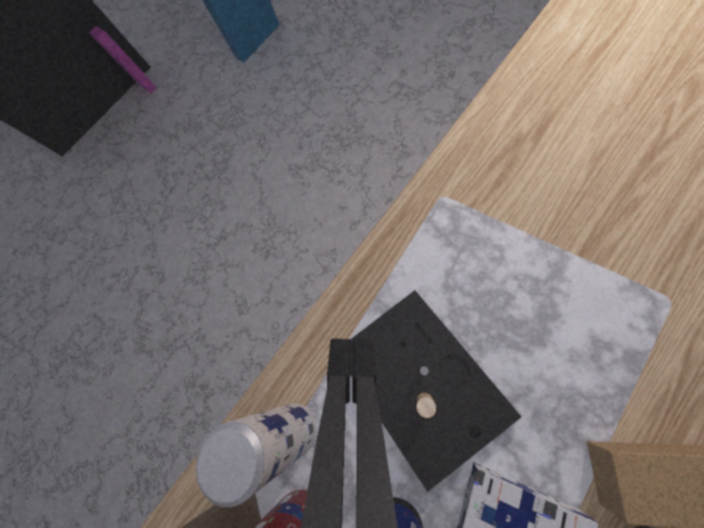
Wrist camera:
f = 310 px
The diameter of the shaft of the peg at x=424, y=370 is 7 millimeters.
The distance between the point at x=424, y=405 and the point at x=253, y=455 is 141 millimeters.
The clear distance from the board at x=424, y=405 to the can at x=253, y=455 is 59 millimeters.
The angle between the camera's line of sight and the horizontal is 69°.
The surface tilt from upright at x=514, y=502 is 90°.
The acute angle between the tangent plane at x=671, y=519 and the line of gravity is 90°.
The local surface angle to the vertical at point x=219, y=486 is 90°.
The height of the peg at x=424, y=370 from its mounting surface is 59 millimeters.
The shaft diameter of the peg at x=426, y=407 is 16 millimeters.
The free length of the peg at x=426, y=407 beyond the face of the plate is 51 millimeters.
